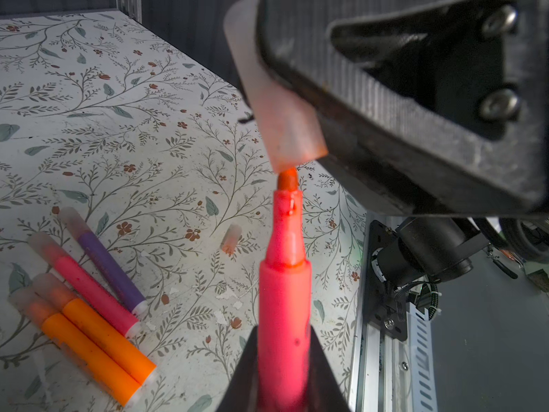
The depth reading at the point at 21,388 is 7.1 inches.
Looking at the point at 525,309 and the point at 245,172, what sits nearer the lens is the point at 245,172.
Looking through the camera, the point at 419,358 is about 12.7 inches away.
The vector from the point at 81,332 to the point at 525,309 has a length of 30.8 inches.
